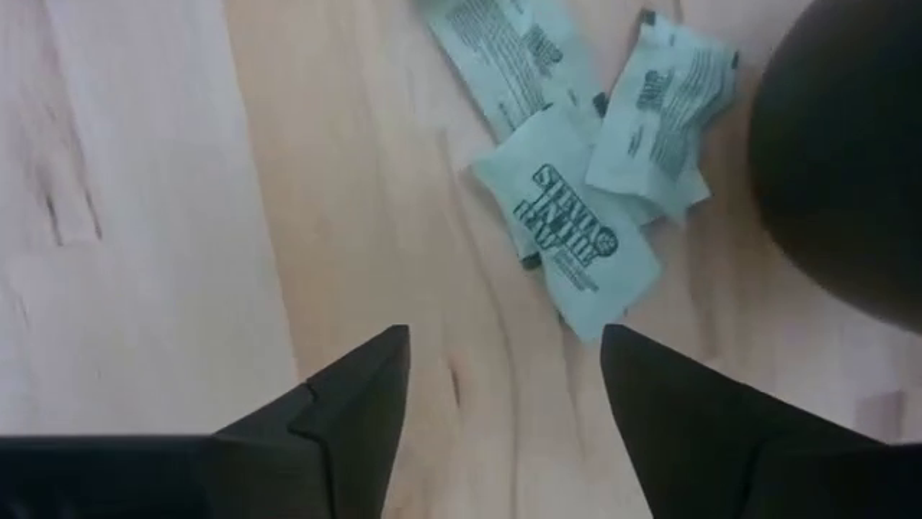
(1) how far forward along the gripper's axis is the green sachet near (600, 261) relative to the finger tips
Answer in m. Leave out the unit.
Solution: 0.033
(2) In the picture from the camera on the wrist, what's the up/down difference between the green sachet near (600, 261) and the gripper's direction line, in m?
Solution: up by 0.007
(3) Say whether the green sachet near (600, 261) is left of the gripper.
Solution: Nope
